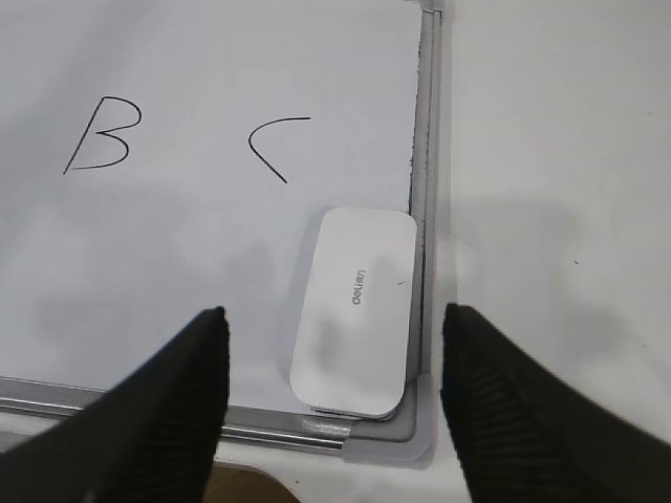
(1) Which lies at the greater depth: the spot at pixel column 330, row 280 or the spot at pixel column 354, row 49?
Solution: spot at pixel column 354, row 49
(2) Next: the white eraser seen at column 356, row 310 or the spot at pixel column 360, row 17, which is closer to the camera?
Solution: white eraser seen at column 356, row 310
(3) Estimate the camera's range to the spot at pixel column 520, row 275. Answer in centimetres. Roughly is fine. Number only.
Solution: 34
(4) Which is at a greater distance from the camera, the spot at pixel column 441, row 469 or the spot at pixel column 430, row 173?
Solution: spot at pixel column 430, row 173
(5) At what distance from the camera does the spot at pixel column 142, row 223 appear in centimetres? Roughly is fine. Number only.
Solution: 37
